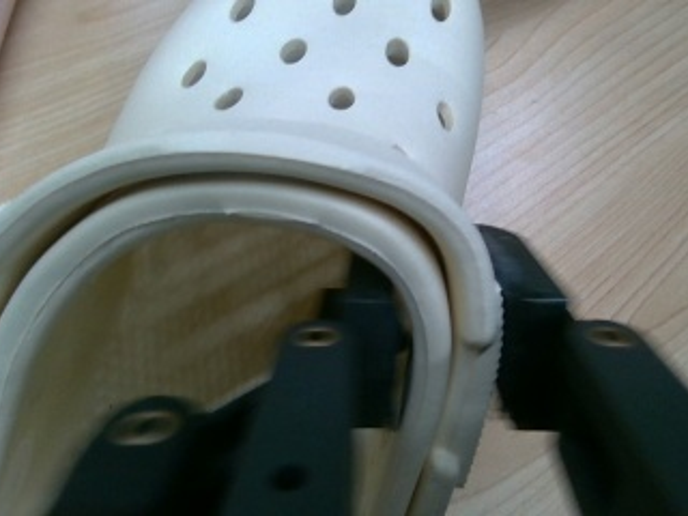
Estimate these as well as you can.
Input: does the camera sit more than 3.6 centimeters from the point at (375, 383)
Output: yes
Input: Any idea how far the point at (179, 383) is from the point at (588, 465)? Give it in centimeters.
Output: 11.7 centimeters
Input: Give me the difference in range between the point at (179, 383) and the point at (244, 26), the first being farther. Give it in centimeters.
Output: 4.0 centimeters
